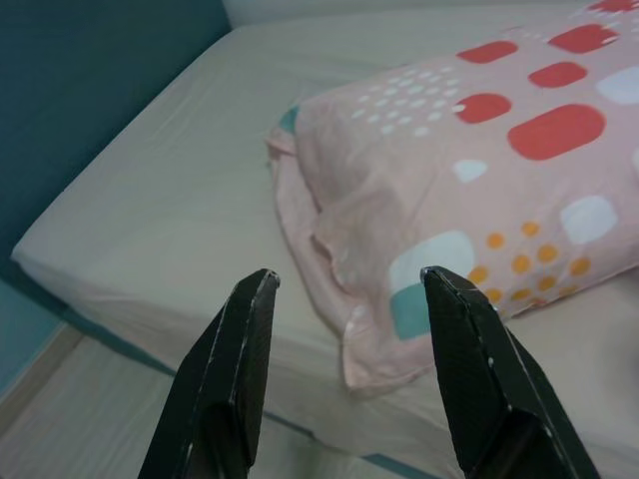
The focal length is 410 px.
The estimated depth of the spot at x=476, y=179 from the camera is 0.333 m.
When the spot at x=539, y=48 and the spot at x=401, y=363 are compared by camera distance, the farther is the spot at x=539, y=48.
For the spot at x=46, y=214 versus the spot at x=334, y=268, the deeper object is the spot at x=46, y=214.
